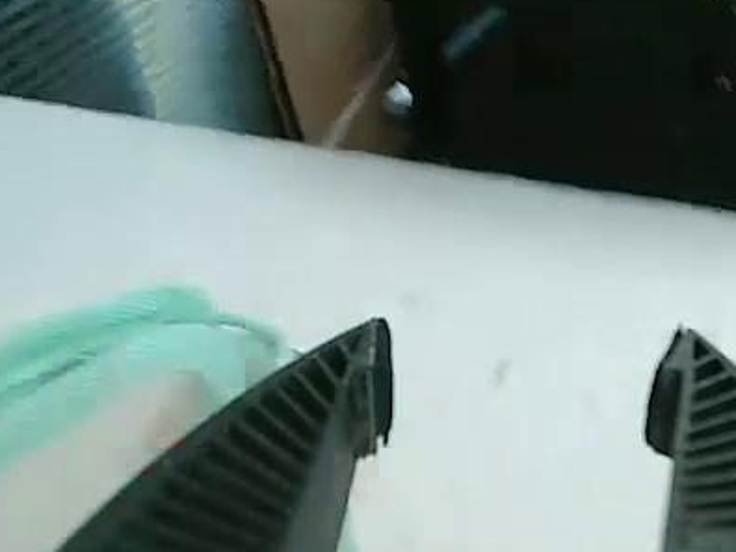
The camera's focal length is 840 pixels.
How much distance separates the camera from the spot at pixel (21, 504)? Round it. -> 38 centimeters
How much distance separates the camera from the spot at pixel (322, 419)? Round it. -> 11 centimeters
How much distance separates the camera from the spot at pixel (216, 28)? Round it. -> 114 centimeters
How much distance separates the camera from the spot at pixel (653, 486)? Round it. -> 35 centimeters
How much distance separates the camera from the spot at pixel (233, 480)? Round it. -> 10 centimeters
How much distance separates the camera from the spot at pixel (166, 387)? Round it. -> 42 centimeters
